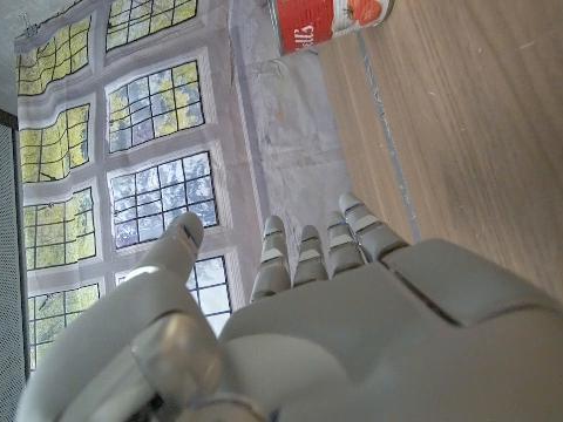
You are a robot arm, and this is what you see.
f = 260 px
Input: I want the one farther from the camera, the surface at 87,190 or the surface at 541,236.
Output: surface at 87,190
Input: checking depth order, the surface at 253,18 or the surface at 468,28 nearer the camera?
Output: surface at 468,28
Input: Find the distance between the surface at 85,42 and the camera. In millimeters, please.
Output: 742
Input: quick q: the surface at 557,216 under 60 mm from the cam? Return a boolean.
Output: False
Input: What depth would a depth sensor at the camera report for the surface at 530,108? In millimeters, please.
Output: 135
